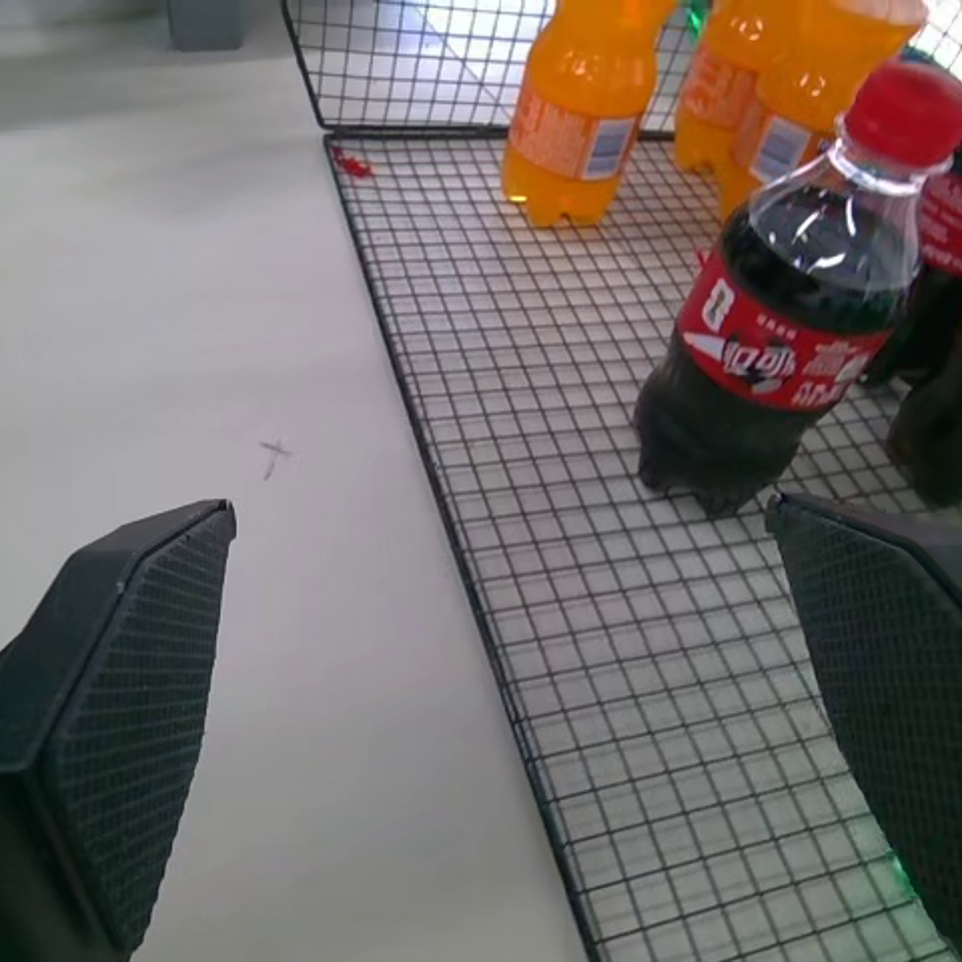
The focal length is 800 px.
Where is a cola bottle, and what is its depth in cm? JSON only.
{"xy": [794, 301], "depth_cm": 23.0}
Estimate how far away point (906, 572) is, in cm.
7.3
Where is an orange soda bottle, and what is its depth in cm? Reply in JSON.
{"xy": [590, 65], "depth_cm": 33.9}
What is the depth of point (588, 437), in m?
0.319
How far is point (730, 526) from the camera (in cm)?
30.3
